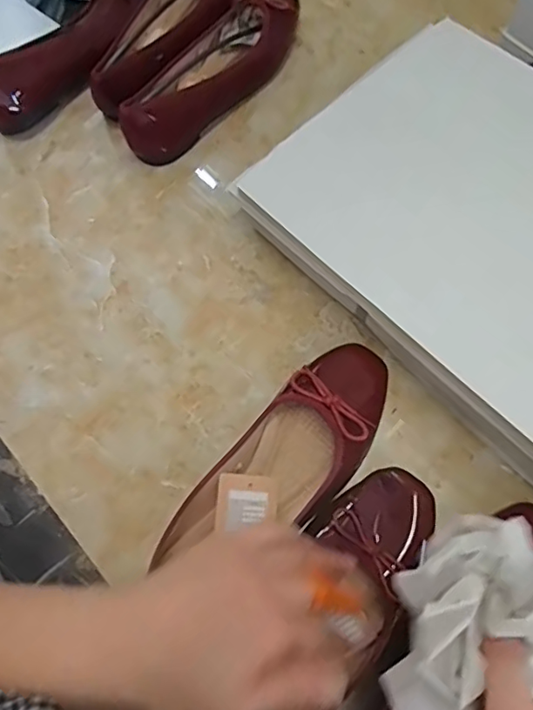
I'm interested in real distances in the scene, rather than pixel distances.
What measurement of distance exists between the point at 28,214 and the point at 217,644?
0.42 metres

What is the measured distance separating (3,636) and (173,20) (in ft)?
1.80

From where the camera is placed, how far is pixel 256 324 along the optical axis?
1.546ft

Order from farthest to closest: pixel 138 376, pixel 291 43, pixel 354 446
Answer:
pixel 291 43 > pixel 138 376 > pixel 354 446

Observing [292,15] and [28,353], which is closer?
[28,353]

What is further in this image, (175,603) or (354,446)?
(354,446)

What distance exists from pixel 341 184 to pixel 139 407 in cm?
25.5

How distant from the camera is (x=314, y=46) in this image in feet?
1.90

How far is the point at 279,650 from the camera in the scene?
27.4 cm

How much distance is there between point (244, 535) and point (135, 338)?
211 millimetres

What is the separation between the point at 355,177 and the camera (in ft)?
1.55

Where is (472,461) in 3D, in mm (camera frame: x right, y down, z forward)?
(162, 84, 428)

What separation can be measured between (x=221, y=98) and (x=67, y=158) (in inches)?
6.44

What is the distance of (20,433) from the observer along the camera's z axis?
17.44 inches

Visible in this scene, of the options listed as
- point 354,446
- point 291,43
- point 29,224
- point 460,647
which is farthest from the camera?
point 291,43

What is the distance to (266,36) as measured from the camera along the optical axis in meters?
0.54

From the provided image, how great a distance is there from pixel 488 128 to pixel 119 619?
0.47 meters

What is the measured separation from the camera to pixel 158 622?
28.0 centimetres

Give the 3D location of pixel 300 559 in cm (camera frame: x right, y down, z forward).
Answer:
(2.1, 12.5, 33.0)

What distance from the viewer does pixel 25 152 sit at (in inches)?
21.57

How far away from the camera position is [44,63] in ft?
1.77

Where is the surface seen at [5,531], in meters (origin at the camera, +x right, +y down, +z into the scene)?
(-0.204, 0.138, 0.426)

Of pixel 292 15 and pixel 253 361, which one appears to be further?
pixel 292 15
